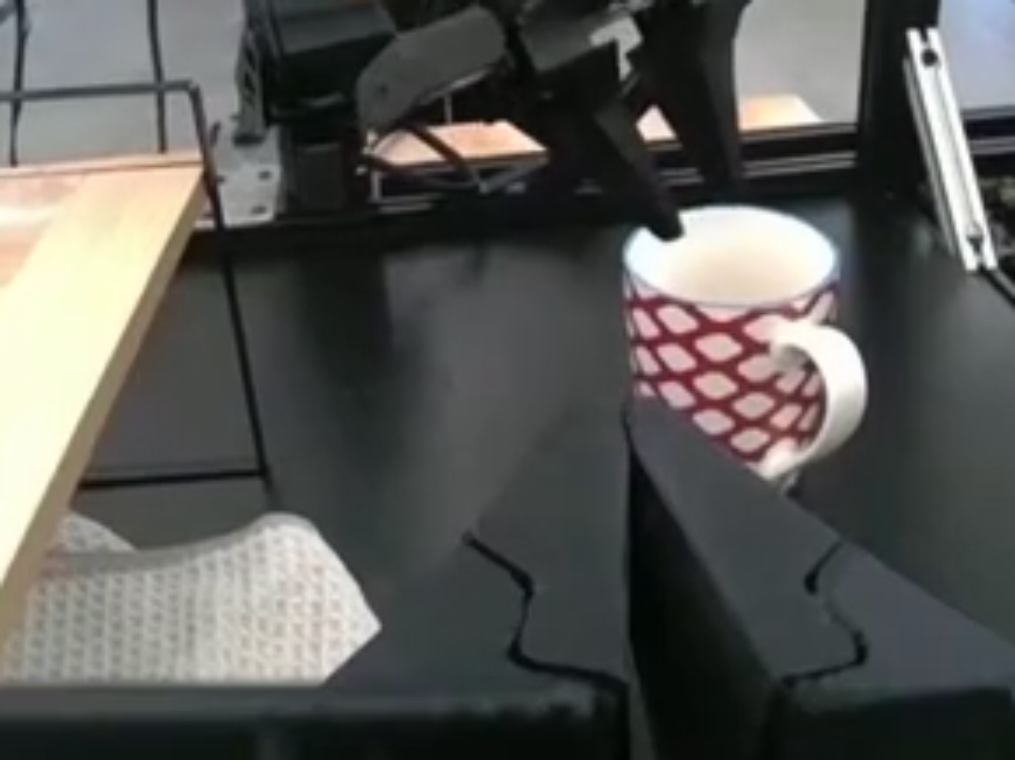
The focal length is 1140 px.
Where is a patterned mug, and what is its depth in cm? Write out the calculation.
Position in the image: (743, 358)
Endpoints: (634, 357), (839, 331)
Size in the image = sqrt((839 - 634)**2 + (357 - 331)**2) = 207 px
Physical size ~ 7.8 cm
Distance = focal length * physical size / size in the image = 1140 * 7.8 / 207 = 43.0 cm
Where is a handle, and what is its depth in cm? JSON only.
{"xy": [813, 341], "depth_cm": 40.7}
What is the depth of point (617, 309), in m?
0.610
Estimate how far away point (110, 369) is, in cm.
33.4
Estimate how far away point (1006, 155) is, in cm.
73.3
